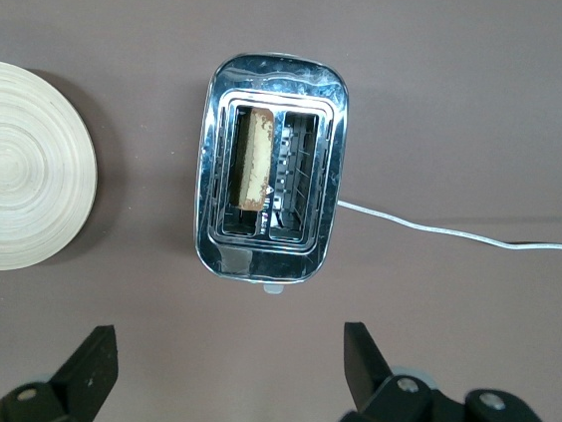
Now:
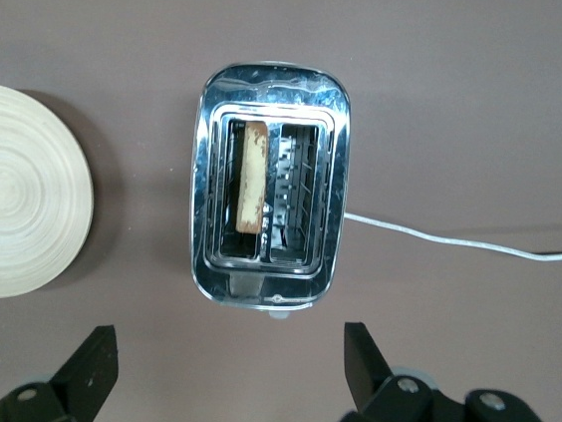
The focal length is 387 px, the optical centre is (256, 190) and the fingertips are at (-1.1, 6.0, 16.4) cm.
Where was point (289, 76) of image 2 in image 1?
[294, 67]
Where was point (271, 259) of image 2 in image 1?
[270, 237]
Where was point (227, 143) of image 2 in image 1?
[234, 127]
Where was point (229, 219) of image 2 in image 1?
[230, 200]
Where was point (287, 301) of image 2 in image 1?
[283, 277]
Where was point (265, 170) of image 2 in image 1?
[270, 152]
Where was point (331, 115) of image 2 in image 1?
[330, 105]
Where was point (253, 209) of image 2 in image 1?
[258, 187]
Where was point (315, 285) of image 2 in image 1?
[309, 262]
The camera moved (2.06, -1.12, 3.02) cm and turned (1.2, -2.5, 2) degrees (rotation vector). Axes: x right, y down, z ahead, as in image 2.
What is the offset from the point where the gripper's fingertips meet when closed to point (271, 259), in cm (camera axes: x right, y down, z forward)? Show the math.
Match in image 1: (270, 237)
Lens distortion: small
With the camera's turn undone = (270, 237) rotated by (-1.2, 2.5, -2) degrees = (289, 245)
Parallax in x = 289 - 271 = 18 px
Pixels from centre = 289 - 256 = 33 px
Depth = (focal length * move right - pixels from centre * move ahead) / parallax = (387 * 2.06 - 33 * 3.02) / 18 = (797.22 - 99.66) / 18 = 697.56 / 18 = 38.8 cm
Right of the camera = (x - centre x) * depth / focal length = (271 - 256) * 38.8 / 387 = 1.5 cm
Down from the camera = (y - centre y) * depth / focal length = (259 - 190) * 38.8 / 387 = 6.9 cm
From the fingertips = (right, down, depth) - fingertips = (1.5, 6.9, 38.8) - (-1.1, 6.0, 16.4) = (2.6, 0.9, 22.4) cm
Between the fingers? no
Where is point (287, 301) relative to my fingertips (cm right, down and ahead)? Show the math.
Match in image 1: (283, 277)
Lens distortion: small
With the camera's turn undone = (283, 277) rotated by (-1.2, 2.5, -2) degrees = (303, 285)
Parallax in x = 303 - 287 = 16 px
Pixels from centre = 303 - 256 = 47 px
Depth = (focal length * move right - pixels from centre * move ahead) / parallax = (387 * 2.06 - 47 * 3.02) / 16 = (797.22 - 141.94) / 16 = 655.28 / 16 = 41.0 cm
Right of the camera = (x - centre x) * depth / focal length = (287 - 256) * 41.0 / 387 = 3.3 cm
Down from the camera = (y - centre y) * depth / focal length = (301 - 190) * 41.0 / 387 = 11.8 cm
From the fingertips = (right, down, depth) - fingertips = (3.3, 11.8, 41.0) - (-1.1, 6.0, 16.4) = (4.4, 5.8, 24.6) cm
Between the fingers? no
